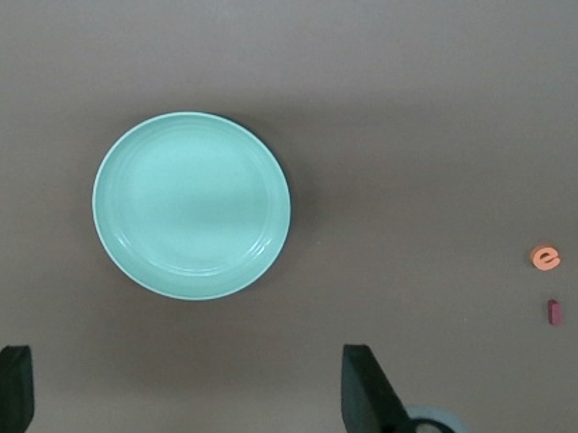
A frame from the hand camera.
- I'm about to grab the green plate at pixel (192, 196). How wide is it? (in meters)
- I'd put it at 0.197 m.
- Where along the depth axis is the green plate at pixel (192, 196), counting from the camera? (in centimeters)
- The green plate at pixel (192, 196) sits about 53.7 cm away.
